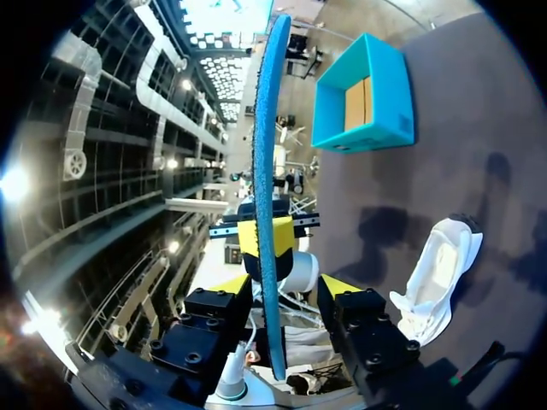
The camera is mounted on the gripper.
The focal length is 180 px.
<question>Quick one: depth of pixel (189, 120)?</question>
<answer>576.9 cm.</answer>
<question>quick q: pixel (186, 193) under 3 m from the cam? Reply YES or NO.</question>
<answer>NO.</answer>
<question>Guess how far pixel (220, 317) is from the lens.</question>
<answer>6.8 cm.</answer>
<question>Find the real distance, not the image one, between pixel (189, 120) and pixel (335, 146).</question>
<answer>735.4 cm.</answer>
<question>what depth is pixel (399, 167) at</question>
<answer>39.1 cm.</answer>
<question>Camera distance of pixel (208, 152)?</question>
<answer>676.9 cm.</answer>
